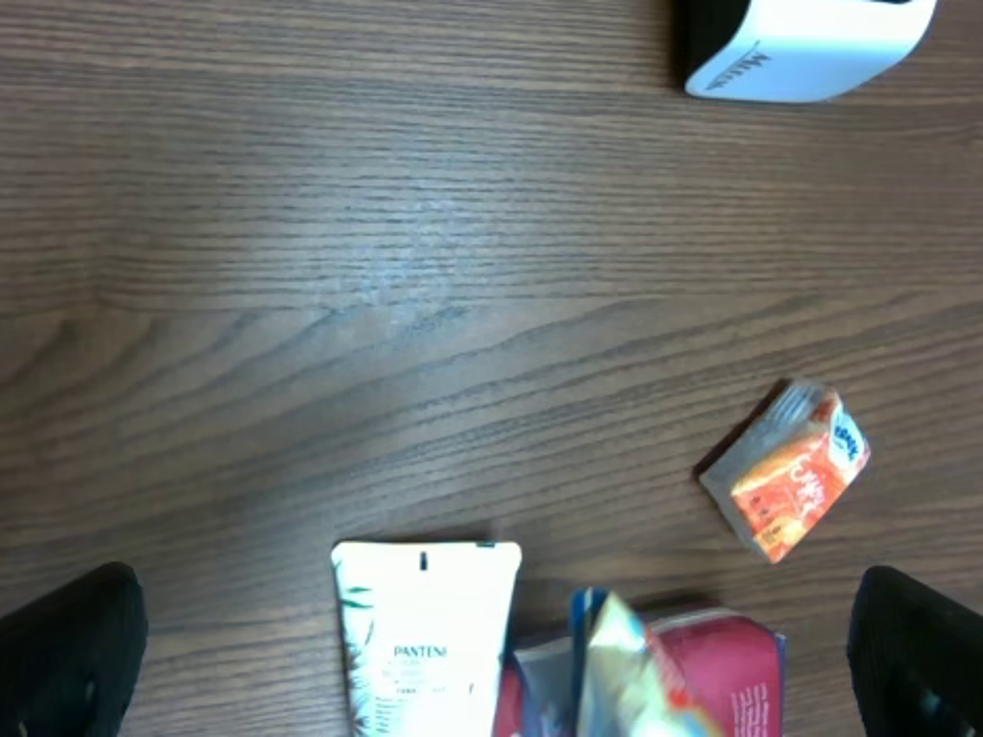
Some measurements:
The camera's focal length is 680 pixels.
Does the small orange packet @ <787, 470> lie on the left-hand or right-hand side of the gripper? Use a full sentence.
The lateral correction needed for the small orange packet @ <787, 470> is to the right.
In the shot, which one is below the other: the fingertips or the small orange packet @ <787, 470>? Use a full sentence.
In the shot, the fingertips are below the small orange packet @ <787, 470>.
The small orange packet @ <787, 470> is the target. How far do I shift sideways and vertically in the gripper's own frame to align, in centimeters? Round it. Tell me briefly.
You'd move 14 cm right and 10 cm down.
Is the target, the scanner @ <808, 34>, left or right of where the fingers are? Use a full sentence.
Horizontally, the scanner @ <808, 34> is offset from the gripper to the right.
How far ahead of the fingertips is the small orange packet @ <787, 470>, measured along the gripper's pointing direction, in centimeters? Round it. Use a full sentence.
The forward offset of the small orange packet @ <787, 470> from the gripper's fingertips along the tool axis is 18 cm.
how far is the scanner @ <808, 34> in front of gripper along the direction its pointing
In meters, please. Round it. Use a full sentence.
Only counting the approach direction, the scanner @ <808, 34> is forward of the fingertip plane by 0.22 m.
